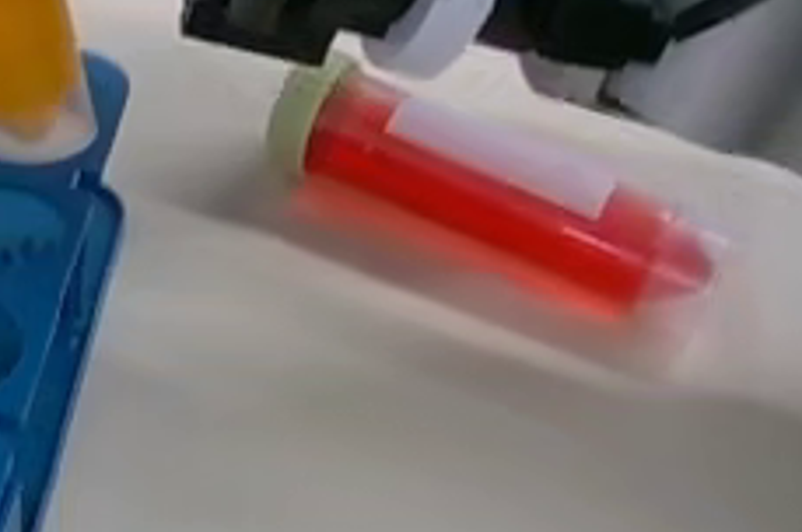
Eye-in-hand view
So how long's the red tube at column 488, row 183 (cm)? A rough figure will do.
approx. 11 cm
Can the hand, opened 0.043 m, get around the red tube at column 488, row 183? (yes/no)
yes
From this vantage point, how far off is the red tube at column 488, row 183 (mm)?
approx. 333 mm
